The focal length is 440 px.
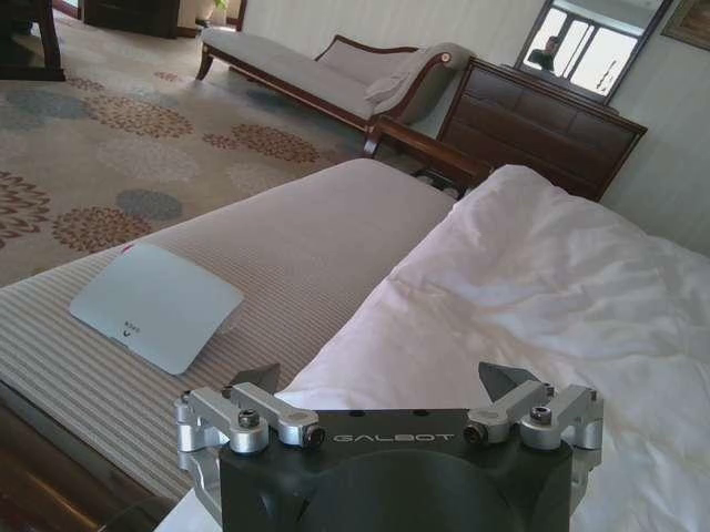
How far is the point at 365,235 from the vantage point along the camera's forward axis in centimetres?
109.2

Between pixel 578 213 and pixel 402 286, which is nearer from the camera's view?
pixel 402 286

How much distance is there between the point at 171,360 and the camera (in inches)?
22.18

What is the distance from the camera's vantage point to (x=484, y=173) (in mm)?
1584

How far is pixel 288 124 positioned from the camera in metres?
3.108

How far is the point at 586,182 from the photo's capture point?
2.755 m

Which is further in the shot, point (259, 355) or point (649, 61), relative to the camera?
point (649, 61)

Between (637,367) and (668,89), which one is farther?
(668,89)

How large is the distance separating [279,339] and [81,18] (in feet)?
13.068

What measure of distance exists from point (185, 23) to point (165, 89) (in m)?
1.893

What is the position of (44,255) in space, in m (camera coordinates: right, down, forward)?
(-0.916, -0.050, 1.276)

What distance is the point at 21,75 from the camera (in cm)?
219.4

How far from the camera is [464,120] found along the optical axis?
2914 mm

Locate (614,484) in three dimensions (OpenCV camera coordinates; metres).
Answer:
(0.250, 0.207, 0.422)

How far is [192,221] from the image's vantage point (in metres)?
0.896

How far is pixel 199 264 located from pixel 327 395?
1.626 ft

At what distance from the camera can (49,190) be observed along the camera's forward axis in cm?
154.3

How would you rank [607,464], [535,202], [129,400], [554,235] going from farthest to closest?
1. [535,202]
2. [554,235]
3. [129,400]
4. [607,464]

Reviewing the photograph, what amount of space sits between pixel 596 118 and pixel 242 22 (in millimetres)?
2943

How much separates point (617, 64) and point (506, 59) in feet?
2.313

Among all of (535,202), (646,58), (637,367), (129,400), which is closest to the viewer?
(129,400)

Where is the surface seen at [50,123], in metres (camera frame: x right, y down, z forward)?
(-1.365, -0.665, 1.935)

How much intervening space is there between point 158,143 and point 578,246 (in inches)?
77.05
